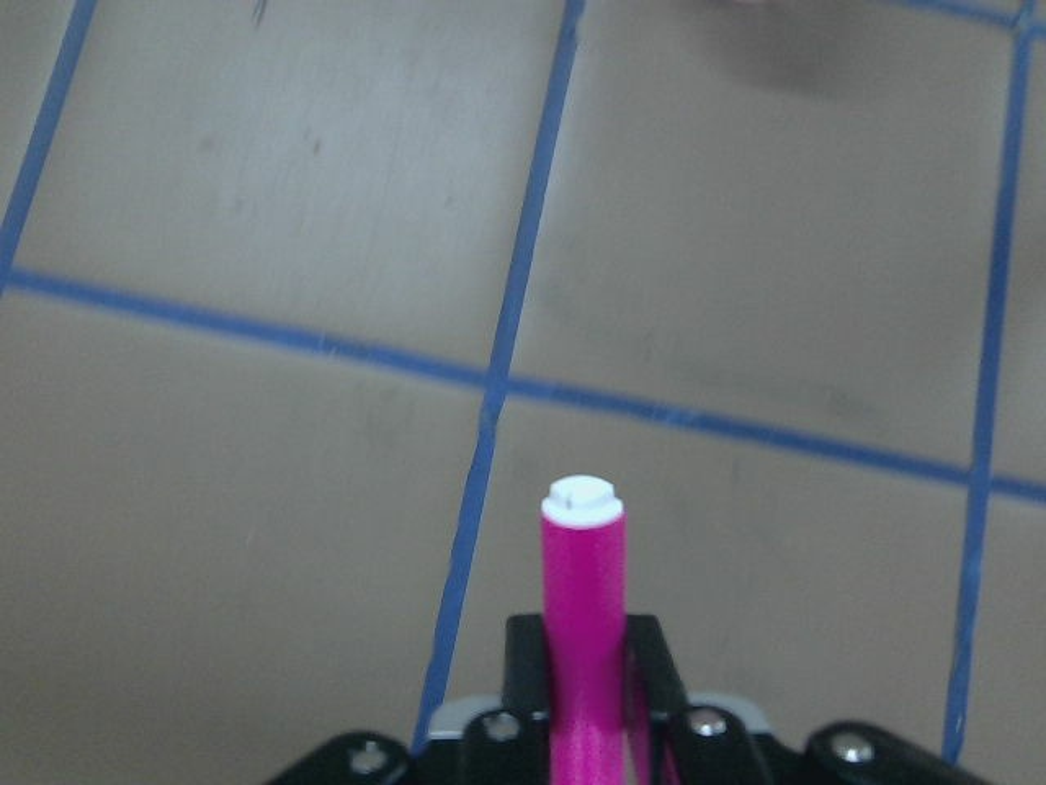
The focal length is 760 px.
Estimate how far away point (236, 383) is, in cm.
35.4
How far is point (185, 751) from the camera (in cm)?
32.7
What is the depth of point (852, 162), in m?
0.39
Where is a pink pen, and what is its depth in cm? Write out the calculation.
Pixel: (582, 514)
Edges: (546, 630), (625, 630)
Apparent size = 625 - 546 = 79 px
Real size ≈ 1.5 cm
Depth = focal length × real size / apparent size = 760 × 1.5 / 79 = 14.4 cm
